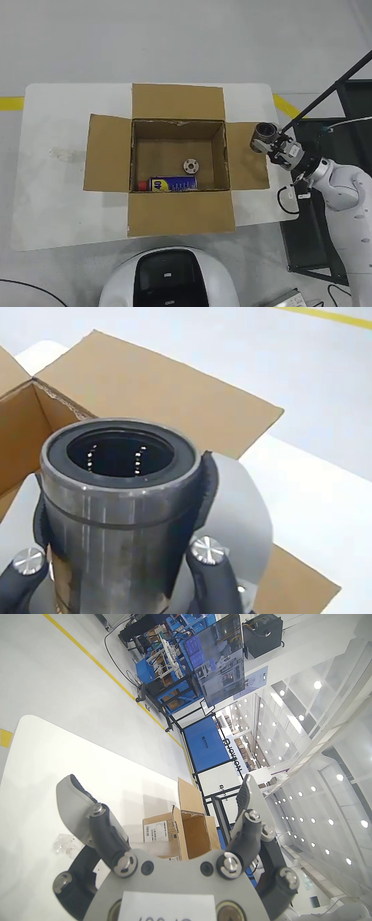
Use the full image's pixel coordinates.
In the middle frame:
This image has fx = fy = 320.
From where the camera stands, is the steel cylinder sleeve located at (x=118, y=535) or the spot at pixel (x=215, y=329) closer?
the steel cylinder sleeve located at (x=118, y=535)

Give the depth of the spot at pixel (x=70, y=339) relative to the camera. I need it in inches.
85.9 in

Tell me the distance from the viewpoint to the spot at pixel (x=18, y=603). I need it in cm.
6.9 cm

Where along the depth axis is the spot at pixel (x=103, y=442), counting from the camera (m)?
0.116 m

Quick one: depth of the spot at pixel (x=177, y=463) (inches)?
4.0 in

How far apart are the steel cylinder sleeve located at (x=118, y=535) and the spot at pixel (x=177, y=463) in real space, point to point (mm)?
29 mm

